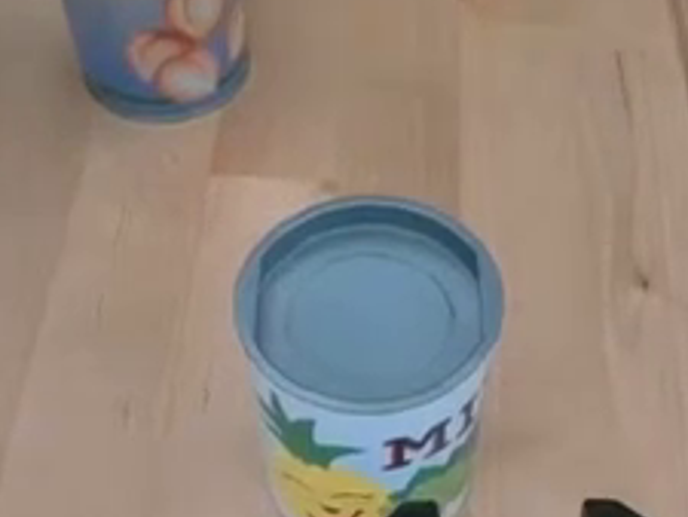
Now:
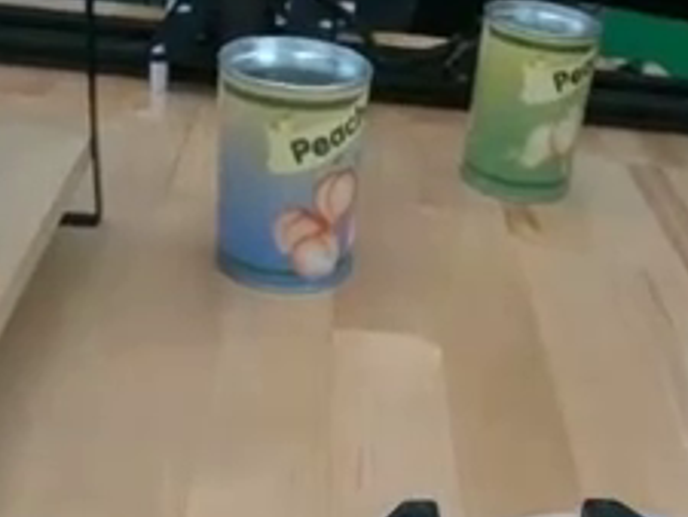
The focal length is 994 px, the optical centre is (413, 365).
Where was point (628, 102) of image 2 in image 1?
out of view
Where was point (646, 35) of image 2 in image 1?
out of view
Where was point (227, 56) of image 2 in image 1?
out of view
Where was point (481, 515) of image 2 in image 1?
hidden
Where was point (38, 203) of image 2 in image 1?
out of view
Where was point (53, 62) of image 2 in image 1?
out of view
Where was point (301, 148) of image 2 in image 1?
out of view
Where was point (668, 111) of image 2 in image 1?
out of view
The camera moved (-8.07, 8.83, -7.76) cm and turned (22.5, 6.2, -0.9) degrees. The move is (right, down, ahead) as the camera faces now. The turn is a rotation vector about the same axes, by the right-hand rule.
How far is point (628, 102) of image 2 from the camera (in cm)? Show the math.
In image 1: out of view, so can't triangulate
Depth ≈ 71.4 cm
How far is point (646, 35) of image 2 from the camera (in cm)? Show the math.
In image 1: out of view, so can't triangulate
Depth ≈ 99.1 cm
